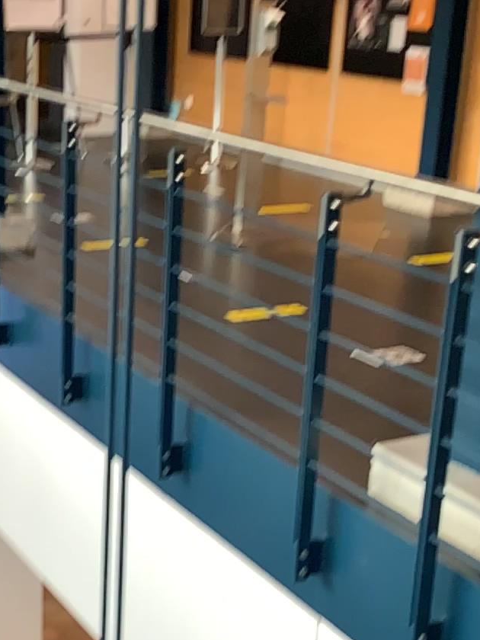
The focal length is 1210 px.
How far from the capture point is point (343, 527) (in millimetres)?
3697

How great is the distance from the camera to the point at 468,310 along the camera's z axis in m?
3.04

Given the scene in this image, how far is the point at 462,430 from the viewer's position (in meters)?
3.32

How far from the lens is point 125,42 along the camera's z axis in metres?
2.61

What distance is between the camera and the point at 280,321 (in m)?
4.91

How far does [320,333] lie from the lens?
347 cm

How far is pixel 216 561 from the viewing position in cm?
440

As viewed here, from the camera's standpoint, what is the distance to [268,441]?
4.31 m

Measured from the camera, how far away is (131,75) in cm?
262
